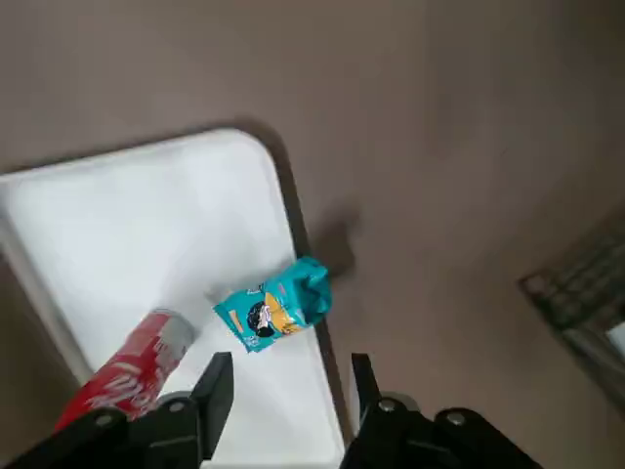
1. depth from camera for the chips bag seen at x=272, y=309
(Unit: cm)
29.1
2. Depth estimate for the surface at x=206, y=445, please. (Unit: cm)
11.1
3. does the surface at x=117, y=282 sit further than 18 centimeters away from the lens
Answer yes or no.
yes
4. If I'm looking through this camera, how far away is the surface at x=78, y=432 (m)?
0.089
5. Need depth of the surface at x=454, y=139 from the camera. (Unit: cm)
27.5
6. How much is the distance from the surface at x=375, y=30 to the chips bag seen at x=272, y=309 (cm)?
21.2
